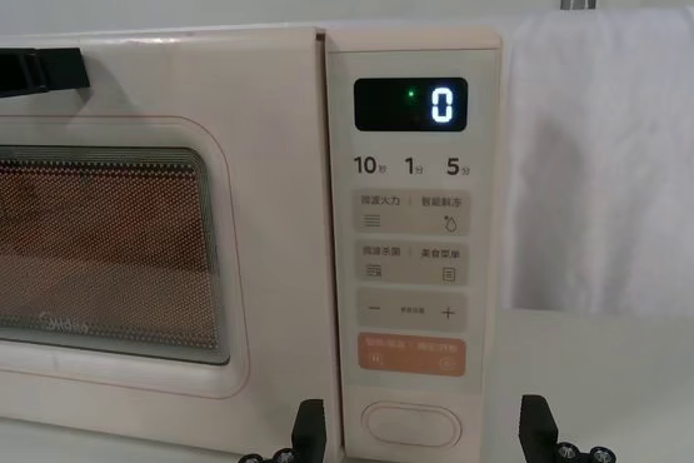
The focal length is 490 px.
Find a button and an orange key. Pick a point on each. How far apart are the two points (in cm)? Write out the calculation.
Button: at (407, 426), depth ≈ 28.3 cm
Orange key: at (412, 356), depth ≈ 26.7 cm
Gap in the image plane ≈ 4.4 cm
Depth gap = 28.3 - 26.7 = 1.6 cm
Straight-line distance = sqrt(gap in the image plane^2 + depth gap^2) = sqrt(4.4^2 + 1.6^2) = 4.7 cm
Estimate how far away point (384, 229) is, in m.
0.247
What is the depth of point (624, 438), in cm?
33.5
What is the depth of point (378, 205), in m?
0.244
